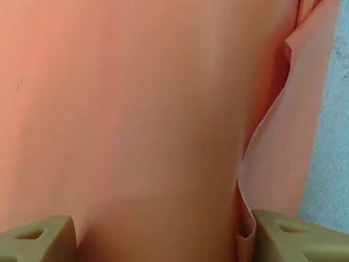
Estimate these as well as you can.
Before approaching the paper seen at <122, 78>, the arm must first move 9 millimeters to the left and 38 millimeters up.
The approach depth from the fingertips to the paper seen at <122, 78> is about 9 millimeters.
